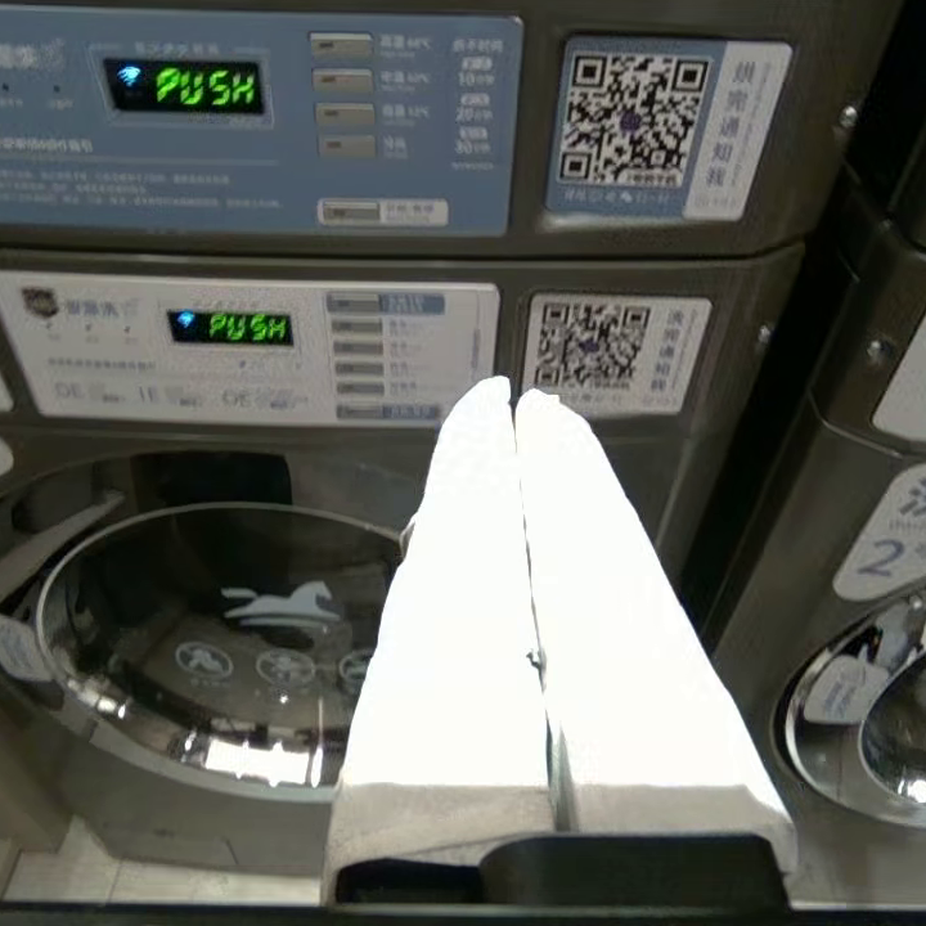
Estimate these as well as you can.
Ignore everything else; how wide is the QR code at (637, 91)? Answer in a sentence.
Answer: It's about 0.062 m across.
